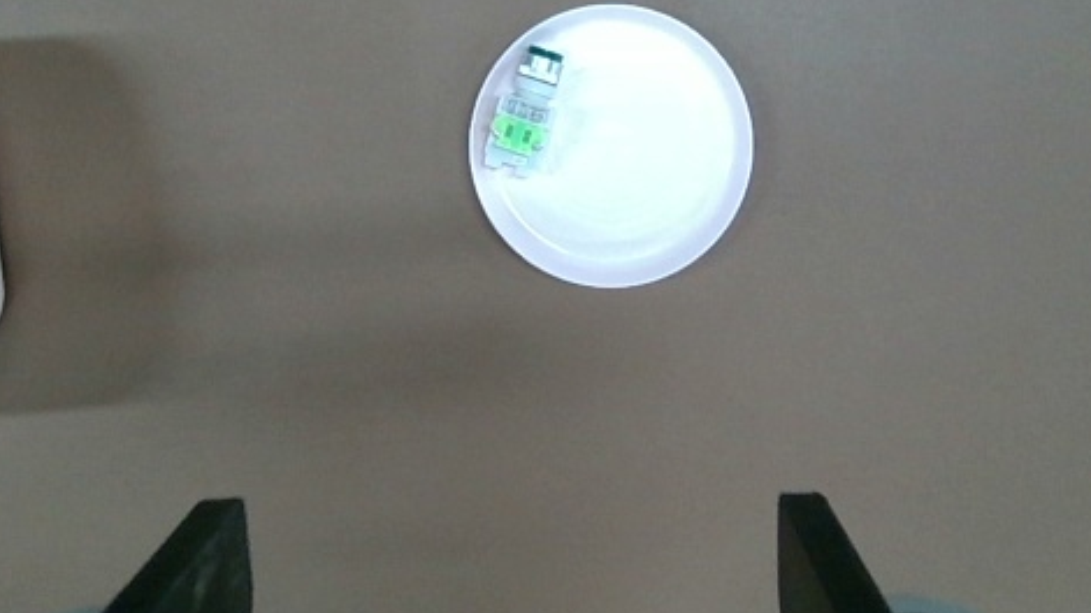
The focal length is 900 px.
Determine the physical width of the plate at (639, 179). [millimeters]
184 mm
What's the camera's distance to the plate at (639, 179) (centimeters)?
60.1 cm
